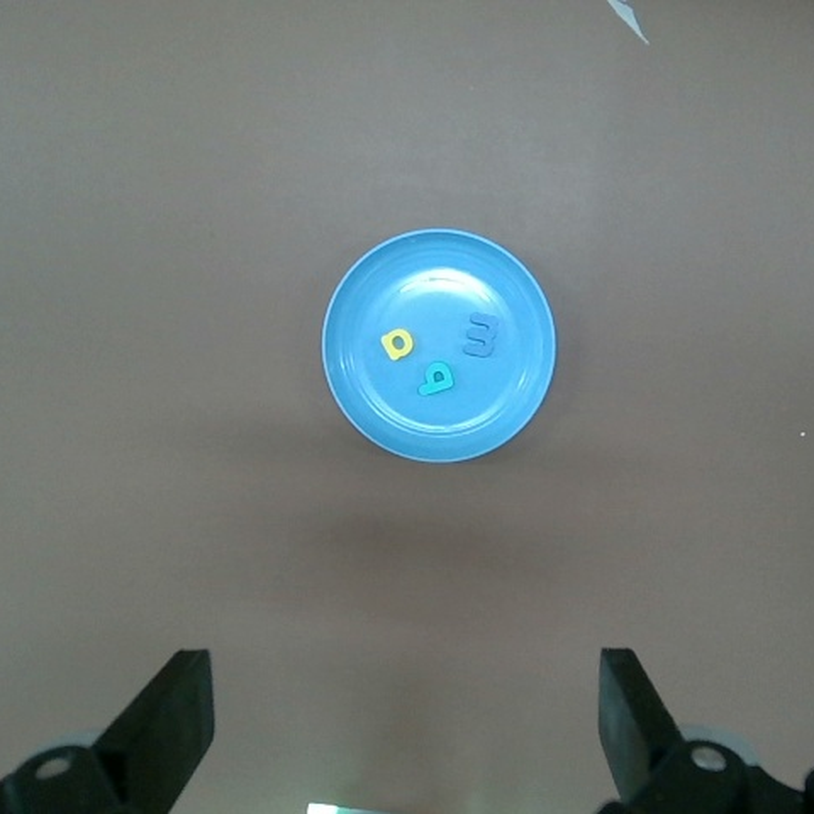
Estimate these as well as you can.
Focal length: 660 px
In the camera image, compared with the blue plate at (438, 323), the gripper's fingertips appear lower.
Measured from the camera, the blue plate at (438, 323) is 22.5 in away.
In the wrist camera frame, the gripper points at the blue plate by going up.
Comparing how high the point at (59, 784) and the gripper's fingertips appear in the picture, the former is lower.
